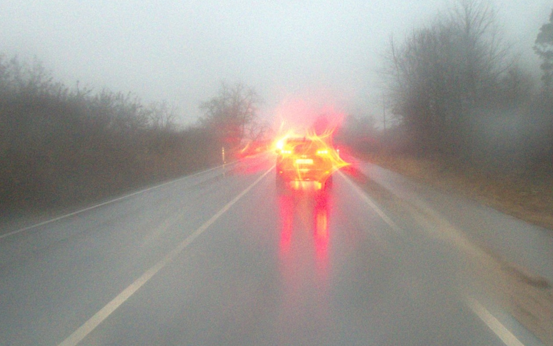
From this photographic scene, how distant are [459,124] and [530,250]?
47291 millimetres

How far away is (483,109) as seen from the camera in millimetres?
48809

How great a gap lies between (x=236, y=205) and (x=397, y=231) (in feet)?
18.0

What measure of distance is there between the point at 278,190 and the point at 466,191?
291 inches

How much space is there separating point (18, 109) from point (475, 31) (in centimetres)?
3316

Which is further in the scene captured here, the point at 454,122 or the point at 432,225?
the point at 454,122

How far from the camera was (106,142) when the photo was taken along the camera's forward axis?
34109 mm

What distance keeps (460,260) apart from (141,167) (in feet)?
106

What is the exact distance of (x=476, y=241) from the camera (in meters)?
11.5

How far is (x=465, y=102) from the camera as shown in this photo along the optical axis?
51.7 meters

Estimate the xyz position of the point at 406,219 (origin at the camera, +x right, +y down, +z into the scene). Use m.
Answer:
(2.62, 0.90, 14.14)

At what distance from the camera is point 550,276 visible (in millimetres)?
8375

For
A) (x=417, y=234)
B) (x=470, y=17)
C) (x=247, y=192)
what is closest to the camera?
(x=417, y=234)

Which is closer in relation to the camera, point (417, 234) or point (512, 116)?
point (417, 234)

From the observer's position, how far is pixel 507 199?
2037cm

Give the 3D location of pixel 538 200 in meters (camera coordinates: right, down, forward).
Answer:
(7.12, 0.72, 18.77)

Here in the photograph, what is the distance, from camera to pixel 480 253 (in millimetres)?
10488

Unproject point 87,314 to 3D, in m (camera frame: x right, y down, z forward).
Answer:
(-1.67, 1.19, 6.42)

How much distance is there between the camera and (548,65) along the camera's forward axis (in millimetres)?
32430

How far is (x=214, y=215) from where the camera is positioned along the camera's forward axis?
13.9 meters

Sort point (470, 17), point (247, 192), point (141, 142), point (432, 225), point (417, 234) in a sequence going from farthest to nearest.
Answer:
point (470, 17) → point (141, 142) → point (247, 192) → point (432, 225) → point (417, 234)

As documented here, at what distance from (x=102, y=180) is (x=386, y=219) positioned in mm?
20518

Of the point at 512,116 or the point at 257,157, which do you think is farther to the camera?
the point at 512,116
